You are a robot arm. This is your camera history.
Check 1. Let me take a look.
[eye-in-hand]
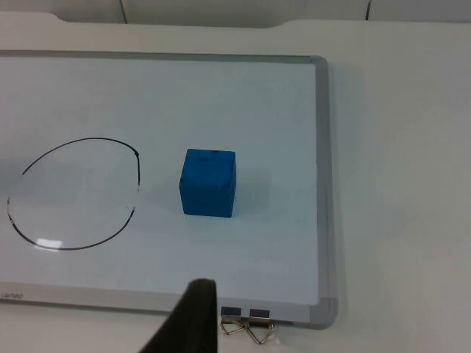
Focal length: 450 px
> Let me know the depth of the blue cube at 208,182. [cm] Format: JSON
{"result_cm": 43.6}
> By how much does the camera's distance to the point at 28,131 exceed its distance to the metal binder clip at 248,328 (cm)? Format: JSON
{"result_cm": 18.1}
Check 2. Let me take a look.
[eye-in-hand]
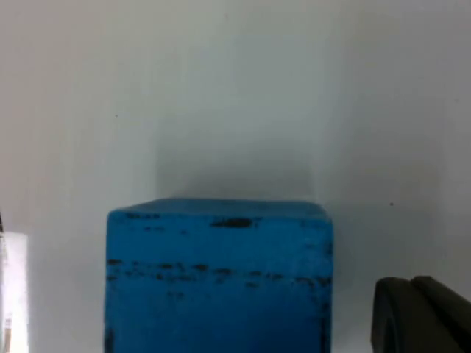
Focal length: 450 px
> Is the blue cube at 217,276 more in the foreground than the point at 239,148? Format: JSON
{"result": true}
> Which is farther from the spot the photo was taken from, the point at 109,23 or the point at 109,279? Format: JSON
{"result": "point at 109,23"}
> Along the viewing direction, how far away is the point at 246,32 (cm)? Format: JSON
{"result_cm": 14.8}
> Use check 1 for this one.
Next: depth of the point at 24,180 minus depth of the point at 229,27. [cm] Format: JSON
{"result_cm": -24.5}
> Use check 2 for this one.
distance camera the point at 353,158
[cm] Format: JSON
{"result_cm": 14.5}
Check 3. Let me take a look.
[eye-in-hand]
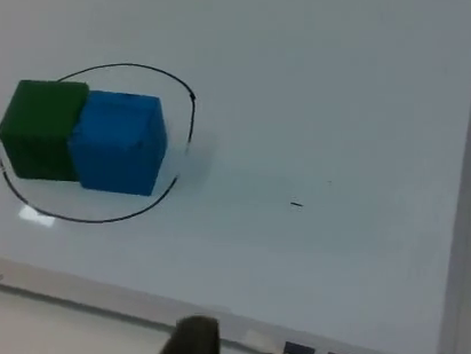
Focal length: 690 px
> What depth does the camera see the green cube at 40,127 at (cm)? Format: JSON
{"result_cm": 46.4}
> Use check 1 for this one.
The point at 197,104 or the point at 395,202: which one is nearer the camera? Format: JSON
{"result": "point at 395,202"}
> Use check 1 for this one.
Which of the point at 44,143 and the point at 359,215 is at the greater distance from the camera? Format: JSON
{"result": "point at 44,143"}
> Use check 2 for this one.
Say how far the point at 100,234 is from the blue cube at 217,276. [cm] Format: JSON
{"result_cm": 7.0}
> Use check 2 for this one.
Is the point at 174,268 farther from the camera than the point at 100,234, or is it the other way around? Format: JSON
{"result": "point at 100,234"}
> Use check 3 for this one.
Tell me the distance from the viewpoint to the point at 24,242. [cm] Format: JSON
{"result_cm": 46.7}
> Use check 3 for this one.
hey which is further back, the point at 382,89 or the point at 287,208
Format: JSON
{"result": "point at 382,89"}
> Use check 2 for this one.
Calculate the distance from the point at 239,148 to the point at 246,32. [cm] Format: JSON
{"result_cm": 3.8}
